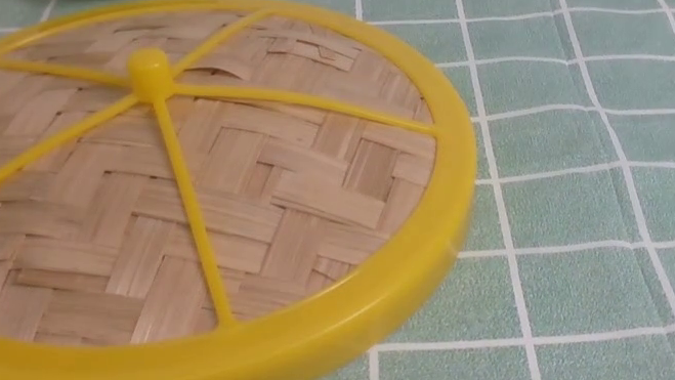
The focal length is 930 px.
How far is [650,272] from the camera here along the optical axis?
29.4cm

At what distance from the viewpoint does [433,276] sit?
11.18 inches

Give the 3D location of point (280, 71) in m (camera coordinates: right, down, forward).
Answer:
(-0.021, -0.043, 0.343)

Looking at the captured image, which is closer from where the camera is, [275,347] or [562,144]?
[275,347]

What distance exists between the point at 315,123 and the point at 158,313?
9.2 centimetres

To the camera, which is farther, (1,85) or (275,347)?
(1,85)

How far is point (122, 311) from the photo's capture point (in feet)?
0.854

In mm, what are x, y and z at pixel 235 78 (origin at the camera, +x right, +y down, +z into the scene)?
(-37, -40, 337)

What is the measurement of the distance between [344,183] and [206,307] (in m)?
0.063

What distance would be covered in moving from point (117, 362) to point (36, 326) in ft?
0.088

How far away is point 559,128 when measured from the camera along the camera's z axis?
0.357 m

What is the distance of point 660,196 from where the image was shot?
1.059ft

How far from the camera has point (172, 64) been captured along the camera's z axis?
345 millimetres

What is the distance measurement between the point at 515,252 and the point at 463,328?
38mm

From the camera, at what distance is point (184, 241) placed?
27.7cm

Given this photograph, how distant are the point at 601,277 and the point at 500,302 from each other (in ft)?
0.115

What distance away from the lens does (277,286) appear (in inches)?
10.42

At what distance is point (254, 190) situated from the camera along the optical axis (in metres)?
0.292

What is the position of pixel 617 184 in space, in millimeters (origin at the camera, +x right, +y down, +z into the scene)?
(100, -2, 329)

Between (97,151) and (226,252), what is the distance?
0.213 ft
